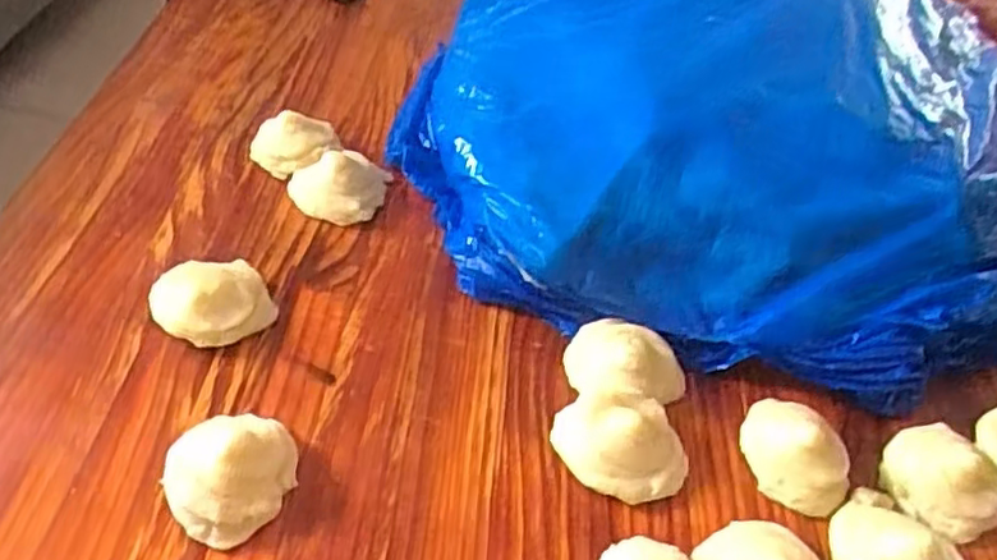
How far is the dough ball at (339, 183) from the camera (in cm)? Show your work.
Opposite edges: (286, 187), (388, 187)
True size ≈ 8.9 cm
Size in the image = 388 − 286 = 102 px
Focal length ≈ 810 px
Depth = focal length × true size ÷ size in the image = 810 × 8.9 ÷ 102 = 70.7 cm
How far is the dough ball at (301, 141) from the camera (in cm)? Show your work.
Opposite edges: (254, 162), (327, 121)
True size ≈ 7.6 cm
Size in the image = √((327 − 254)² + (162 − 121)²) = 84 px
Depth = focal length × true size ÷ size in the image = 810 × 7.6 ÷ 84 = 73.3 cm
